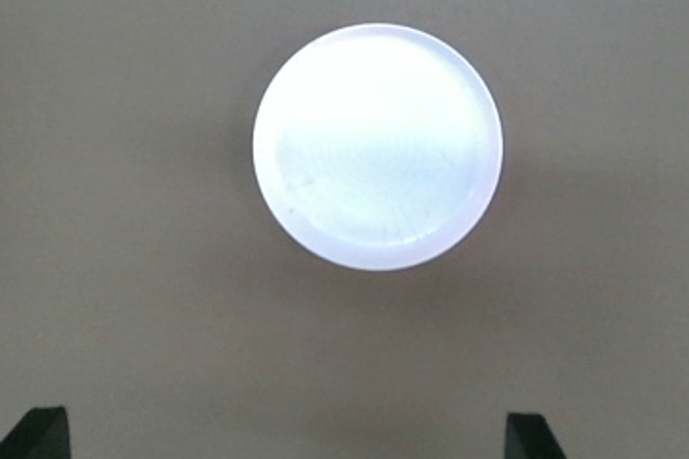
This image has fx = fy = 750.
What horizontal-and-vertical displacement aligns the gripper with the pink plate at (379,144)? Reply in plain English.
Answer: To point right at the pink plate at (379,144), I need to shift 4.2 cm to the right and 2.5 cm up.
Along the approach direction, how far is the pink plate at (379,144) past the fingertips? Reply in plain English.
Answer: Depth-wise, along the approach, the pink plate at (379,144) lies in front of the fingers by 40.6 cm.
